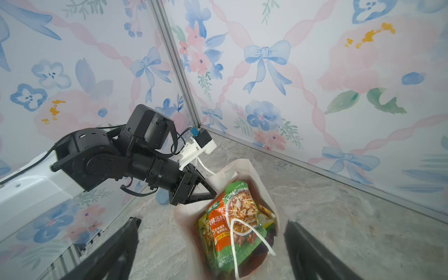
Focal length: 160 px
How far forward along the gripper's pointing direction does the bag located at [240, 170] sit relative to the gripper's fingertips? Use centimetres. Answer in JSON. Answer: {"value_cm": 24.4}
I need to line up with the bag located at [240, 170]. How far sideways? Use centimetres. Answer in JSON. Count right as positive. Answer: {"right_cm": 7.2}
